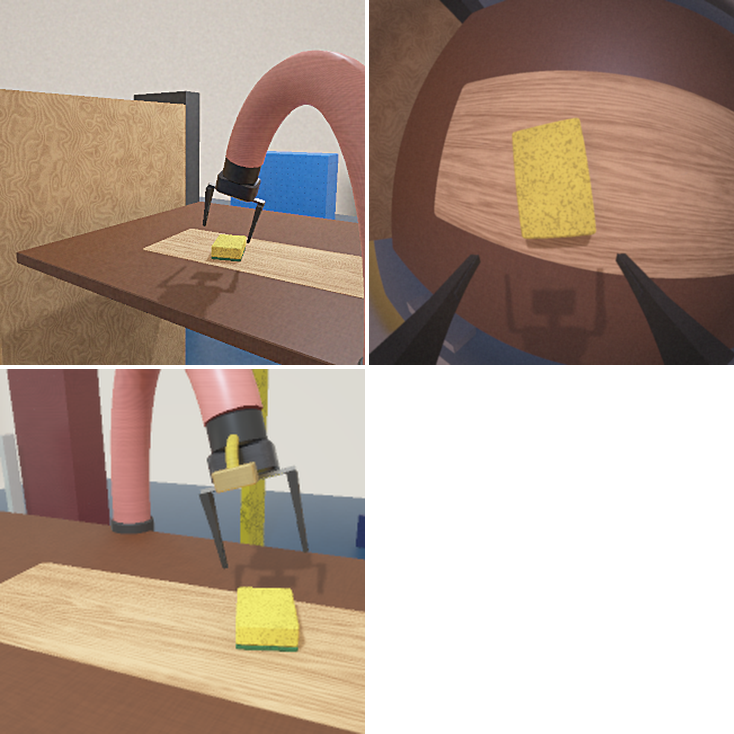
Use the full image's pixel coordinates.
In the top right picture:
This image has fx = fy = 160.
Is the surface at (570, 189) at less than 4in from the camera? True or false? false
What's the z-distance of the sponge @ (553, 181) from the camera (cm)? ~13.9cm
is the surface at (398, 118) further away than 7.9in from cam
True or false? true
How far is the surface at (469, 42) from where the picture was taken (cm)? ~24.7cm
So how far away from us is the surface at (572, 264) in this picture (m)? ~0.159m
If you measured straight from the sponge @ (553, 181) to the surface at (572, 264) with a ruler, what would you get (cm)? ~9.6cm
